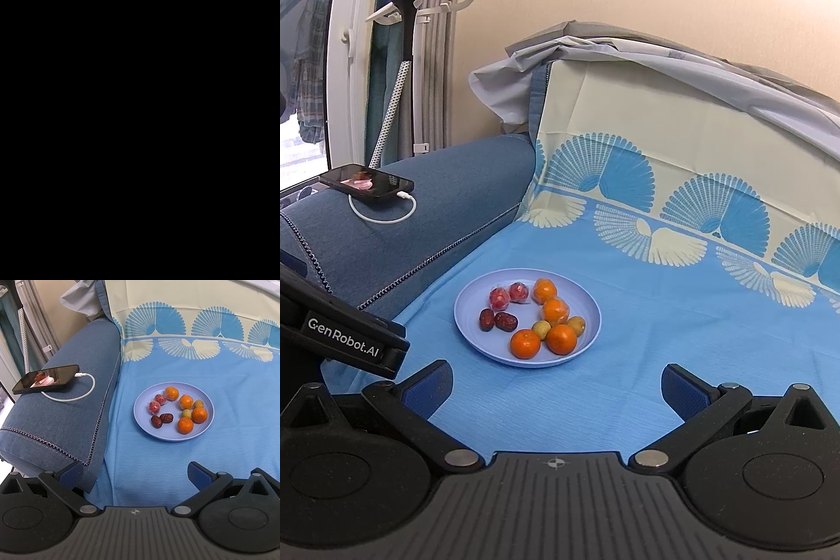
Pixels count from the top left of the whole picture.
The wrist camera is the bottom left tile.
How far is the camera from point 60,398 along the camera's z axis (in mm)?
274

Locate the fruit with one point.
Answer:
(185,425)

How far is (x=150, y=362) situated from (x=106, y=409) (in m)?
0.285

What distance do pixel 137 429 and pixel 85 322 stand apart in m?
0.814

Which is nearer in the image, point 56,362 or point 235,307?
point 56,362

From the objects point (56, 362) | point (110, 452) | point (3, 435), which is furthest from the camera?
point (56, 362)

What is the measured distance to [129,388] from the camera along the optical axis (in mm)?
484

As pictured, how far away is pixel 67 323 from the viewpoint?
801 millimetres

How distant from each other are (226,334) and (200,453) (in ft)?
2.020

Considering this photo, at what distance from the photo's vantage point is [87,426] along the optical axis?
31.4 centimetres

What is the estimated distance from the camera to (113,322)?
60.6 cm

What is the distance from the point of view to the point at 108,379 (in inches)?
18.31

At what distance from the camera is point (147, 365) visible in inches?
22.55

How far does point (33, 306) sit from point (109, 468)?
38.70 inches

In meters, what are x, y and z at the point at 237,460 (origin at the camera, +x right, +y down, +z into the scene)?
(0.212, 0.086, 0.291)

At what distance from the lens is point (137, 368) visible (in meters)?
0.566

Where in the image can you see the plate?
[163,434]

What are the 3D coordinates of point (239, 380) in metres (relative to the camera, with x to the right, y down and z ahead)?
(0.338, -0.135, 0.453)
